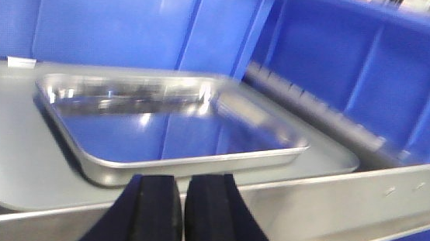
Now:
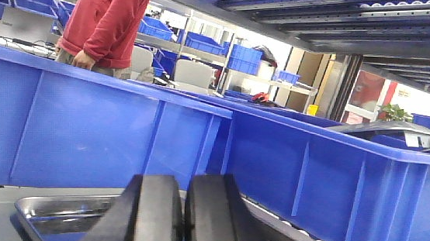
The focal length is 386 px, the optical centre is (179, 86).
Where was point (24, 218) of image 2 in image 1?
[45, 99]
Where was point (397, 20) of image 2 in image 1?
out of view
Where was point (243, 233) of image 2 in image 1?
on the gripper
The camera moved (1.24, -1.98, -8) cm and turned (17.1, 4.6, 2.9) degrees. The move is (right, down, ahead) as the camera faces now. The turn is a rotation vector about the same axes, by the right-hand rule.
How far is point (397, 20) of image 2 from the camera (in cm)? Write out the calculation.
Match in image 1: out of view, so can't triangulate
Estimated depth ≈ 91.8 cm
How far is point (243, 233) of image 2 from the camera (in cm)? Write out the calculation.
Match in image 1: it moves with the camera, so can't triangulate
Estimated depth ≈ 8.8 cm
